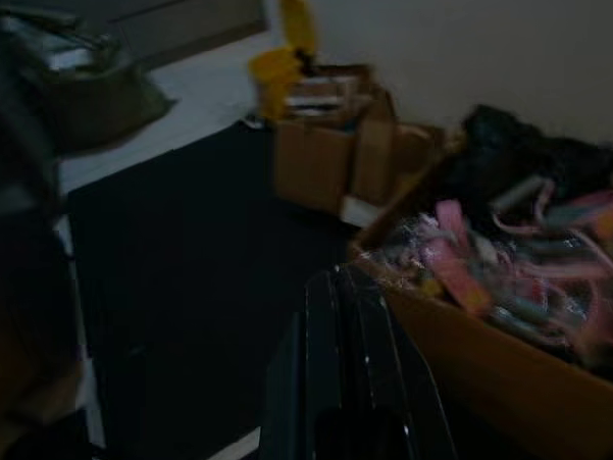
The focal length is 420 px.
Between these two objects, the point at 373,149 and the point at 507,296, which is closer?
the point at 507,296

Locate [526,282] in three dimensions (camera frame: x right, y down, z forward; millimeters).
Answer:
(339, 80, 641)

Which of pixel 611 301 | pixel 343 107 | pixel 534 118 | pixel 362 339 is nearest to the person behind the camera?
pixel 362 339

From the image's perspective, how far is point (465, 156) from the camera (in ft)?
2.679

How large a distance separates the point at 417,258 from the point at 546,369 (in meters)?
0.234

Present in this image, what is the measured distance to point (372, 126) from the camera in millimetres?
1042

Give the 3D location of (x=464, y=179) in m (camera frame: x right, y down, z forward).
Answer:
(0.302, -0.098, 0.798)

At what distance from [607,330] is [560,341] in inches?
3.08

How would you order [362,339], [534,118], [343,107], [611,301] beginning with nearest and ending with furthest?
[362,339]
[611,301]
[534,118]
[343,107]

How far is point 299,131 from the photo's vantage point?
3.795ft

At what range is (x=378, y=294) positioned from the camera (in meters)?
0.090

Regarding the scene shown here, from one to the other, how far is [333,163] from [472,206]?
0.444m

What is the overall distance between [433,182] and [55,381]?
98.5cm

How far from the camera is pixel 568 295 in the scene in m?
0.610

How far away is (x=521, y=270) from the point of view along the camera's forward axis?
2.147 ft

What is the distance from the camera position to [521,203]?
72.6 cm

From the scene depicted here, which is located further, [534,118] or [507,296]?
[534,118]

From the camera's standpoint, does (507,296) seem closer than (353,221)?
Yes

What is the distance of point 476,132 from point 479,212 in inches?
6.62

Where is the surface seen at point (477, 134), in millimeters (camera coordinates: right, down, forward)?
(331, -185, 804)

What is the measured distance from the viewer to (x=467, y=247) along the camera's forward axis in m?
0.714

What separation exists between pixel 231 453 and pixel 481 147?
779mm

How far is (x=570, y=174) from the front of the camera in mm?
752
